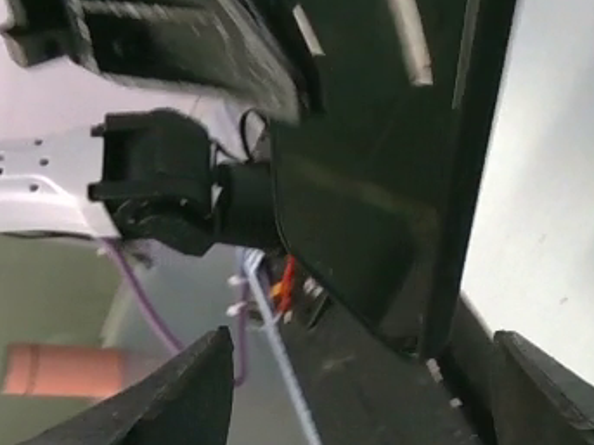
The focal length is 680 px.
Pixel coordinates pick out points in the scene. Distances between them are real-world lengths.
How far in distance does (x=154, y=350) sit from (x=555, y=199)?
1.938 ft

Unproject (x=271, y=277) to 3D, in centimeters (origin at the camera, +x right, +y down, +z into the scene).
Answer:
(-2.0, 4.6, 56.6)

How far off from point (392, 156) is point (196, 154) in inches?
12.88

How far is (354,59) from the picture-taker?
17.0 cm

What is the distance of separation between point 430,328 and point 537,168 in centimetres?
18.4

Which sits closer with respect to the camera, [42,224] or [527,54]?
[527,54]

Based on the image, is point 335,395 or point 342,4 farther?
point 335,395

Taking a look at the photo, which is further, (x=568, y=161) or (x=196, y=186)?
(x=196, y=186)

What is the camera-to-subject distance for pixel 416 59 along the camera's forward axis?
149mm

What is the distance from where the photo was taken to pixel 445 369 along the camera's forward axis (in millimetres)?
370

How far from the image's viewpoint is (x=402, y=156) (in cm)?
16.4

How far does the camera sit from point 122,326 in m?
0.95

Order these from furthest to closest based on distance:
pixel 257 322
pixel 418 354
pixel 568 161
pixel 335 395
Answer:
pixel 257 322, pixel 335 395, pixel 568 161, pixel 418 354

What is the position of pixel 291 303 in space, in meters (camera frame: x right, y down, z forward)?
(-0.003, 0.063, 0.527)

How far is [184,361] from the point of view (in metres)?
0.12

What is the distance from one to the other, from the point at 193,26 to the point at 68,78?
0.61m

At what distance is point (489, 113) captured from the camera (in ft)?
0.47

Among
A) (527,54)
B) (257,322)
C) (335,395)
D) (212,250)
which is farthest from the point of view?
(212,250)

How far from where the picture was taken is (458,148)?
0.15 metres

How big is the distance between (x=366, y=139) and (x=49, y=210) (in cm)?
33.8

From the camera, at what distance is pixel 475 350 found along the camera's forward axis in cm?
35.5

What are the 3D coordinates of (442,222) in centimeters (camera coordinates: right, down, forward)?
(3.5, 0.0, 15.9)

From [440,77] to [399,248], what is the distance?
0.169 feet
